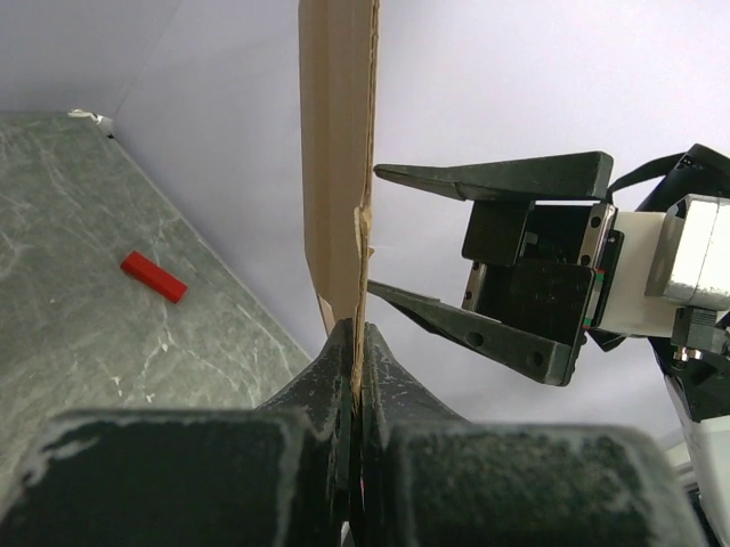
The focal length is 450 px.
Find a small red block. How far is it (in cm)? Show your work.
Location: (135, 264)
Opposite edges: (127, 259), (182, 295)
Apparent size = sqrt((182 - 127)^2 + (295 - 259)^2) = 66 px
Actual size: about 8.5 cm
Distance = focal length * actual size / apparent size = 450 * 8.5 / 66 = 58.0 cm
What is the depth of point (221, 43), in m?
0.666
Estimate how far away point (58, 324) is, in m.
0.486
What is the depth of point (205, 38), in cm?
67.1
